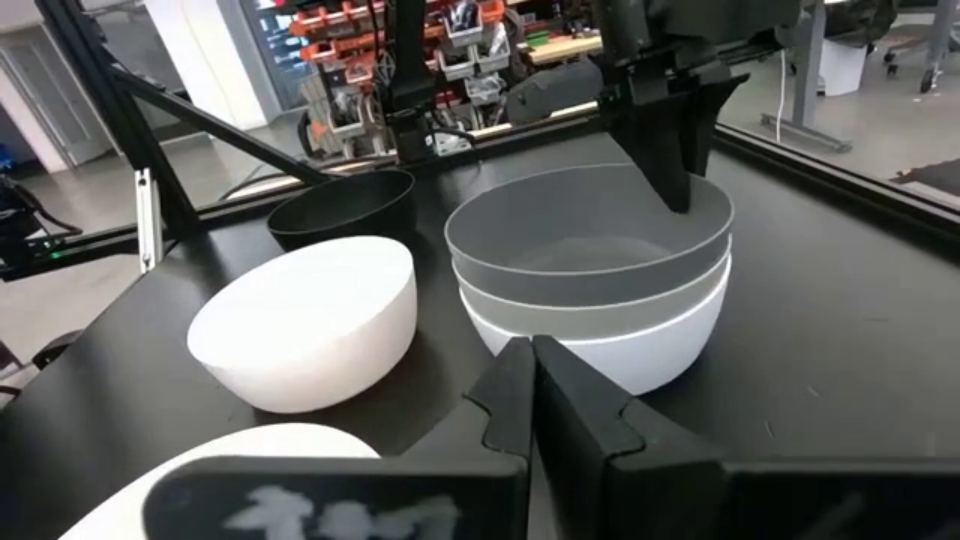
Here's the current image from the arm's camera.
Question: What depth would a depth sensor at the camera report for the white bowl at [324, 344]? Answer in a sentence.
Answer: The photo places the white bowl at [324, 344] at a depth of 27.5 cm.

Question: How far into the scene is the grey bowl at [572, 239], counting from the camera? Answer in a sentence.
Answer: The z-distance from the camera to the grey bowl at [572, 239] is 35.2 cm.

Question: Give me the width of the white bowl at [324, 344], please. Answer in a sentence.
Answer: For the white bowl at [324, 344], the width is 13.4 cm.

